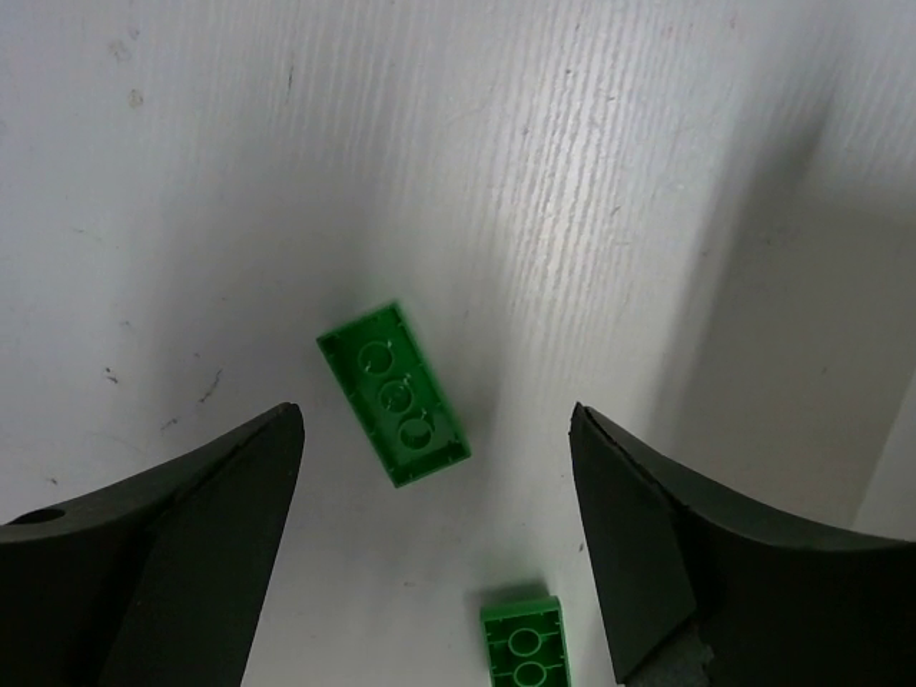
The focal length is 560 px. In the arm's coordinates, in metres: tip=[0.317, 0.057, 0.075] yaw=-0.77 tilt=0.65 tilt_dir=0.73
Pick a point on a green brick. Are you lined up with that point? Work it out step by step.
Green brick: at (377, 361)
Where the gripper would land if lowered vertically: (432, 355)
Error right in the picture ~ -0.021 m
Error up in the picture ~ 0.000 m
Picture right, in the arm's axes = (cos(yaw), sin(yaw)) = (cos(-0.77), sin(-0.77)) = (0.718, -0.696)
Picture up, in the arm's axes = (-sin(yaw), cos(yaw)) = (0.696, 0.718)
Move = error right * picture right + error up * picture up = -0.021 * (0.718, -0.696) + 0.000 * (0.696, 0.718) = (-0.015, 0.015) m
Target = tip + move = (0.317, 0.057) + (-0.015, 0.015) = (0.302, 0.072) m
Length of the move = sqrt((-0.015)**2 + 0.015**2) = 0.021 m
Lined up (within 0.02 m)? 0.021 >= 0.02, so no
